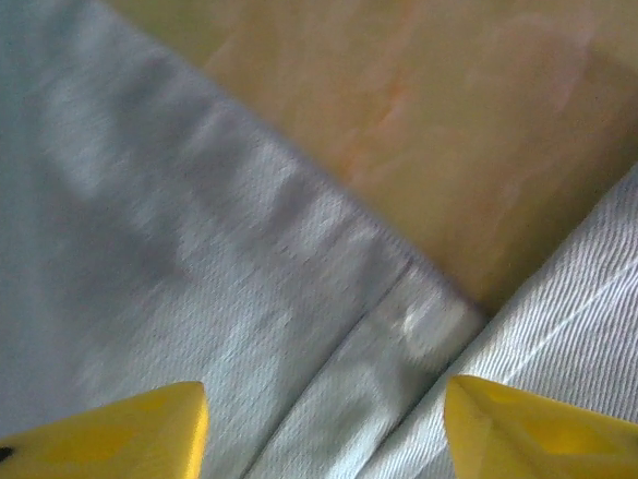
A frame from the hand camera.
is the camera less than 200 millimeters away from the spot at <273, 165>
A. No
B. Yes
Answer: B.
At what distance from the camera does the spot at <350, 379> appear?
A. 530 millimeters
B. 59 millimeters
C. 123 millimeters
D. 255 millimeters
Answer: C.
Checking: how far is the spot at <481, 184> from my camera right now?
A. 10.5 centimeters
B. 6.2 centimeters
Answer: A.
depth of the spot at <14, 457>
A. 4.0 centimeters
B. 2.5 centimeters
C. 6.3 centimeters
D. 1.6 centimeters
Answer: C.
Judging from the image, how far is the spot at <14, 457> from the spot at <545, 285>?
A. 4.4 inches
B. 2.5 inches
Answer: A.
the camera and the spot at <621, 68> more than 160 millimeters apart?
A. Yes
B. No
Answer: B.
